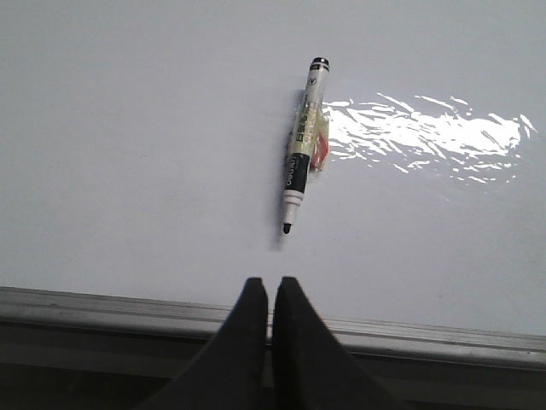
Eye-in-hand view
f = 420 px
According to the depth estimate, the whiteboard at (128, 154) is thirty-two centimetres from the camera.
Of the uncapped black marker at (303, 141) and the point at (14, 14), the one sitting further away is the point at (14, 14).
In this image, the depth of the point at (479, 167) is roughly thirty-three centimetres.
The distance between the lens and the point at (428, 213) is thirty-one centimetres.
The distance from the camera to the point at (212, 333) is twenty-seven centimetres.
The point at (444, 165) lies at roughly thirty-three centimetres from the camera.
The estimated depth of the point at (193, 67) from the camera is thirty-five centimetres.
